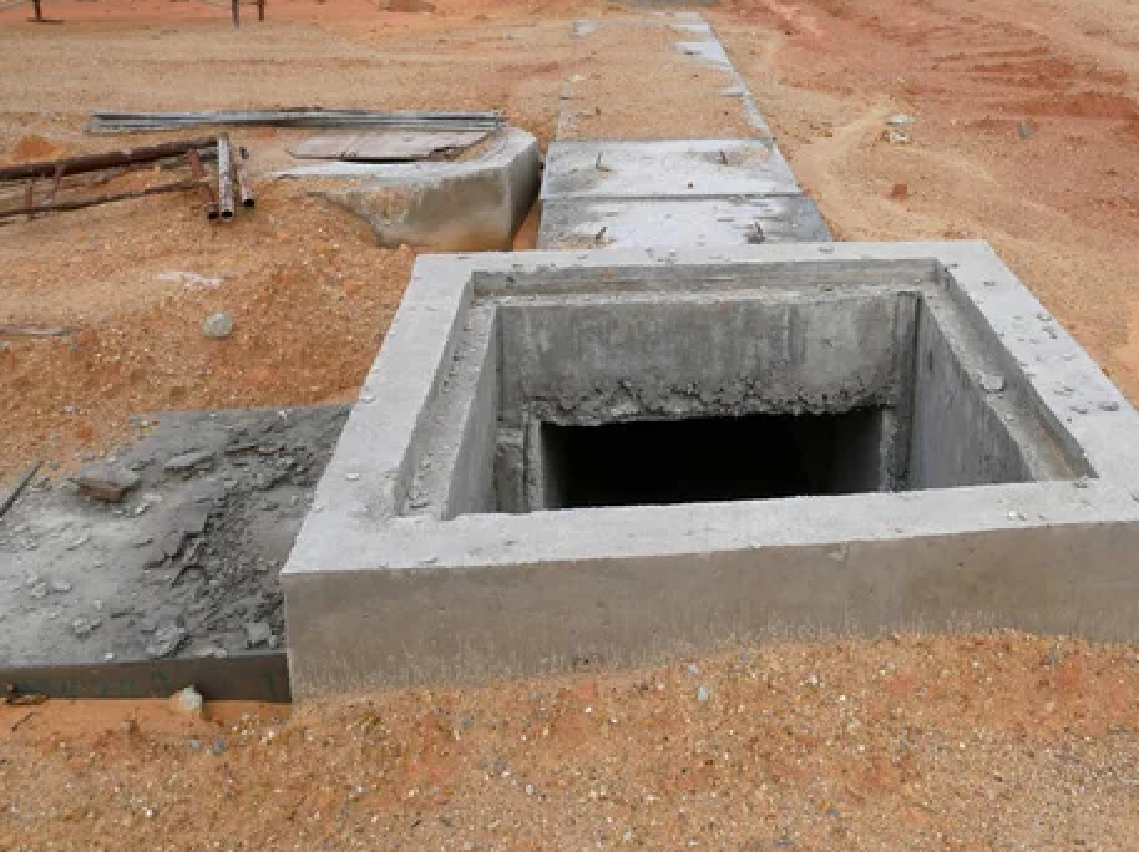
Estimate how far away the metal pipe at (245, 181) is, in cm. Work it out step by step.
Endpoints: (240, 146), (250, 208)
True size ≈ 37.5 cm
Size in the image = √((250 - 240)² + (208 - 146)²) = 63 px
Focal length ≈ 1220 px
Depth = focal length × true size / size in the image = 1220 × 37.5 / 63 = 726.2 cm
